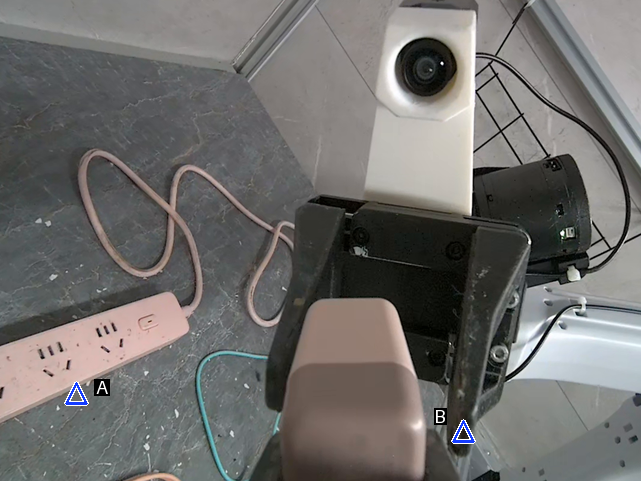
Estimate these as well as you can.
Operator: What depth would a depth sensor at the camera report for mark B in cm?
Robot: 12.8 cm
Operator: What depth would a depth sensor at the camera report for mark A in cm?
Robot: 34.7 cm
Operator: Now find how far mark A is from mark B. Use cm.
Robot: 33.0 cm
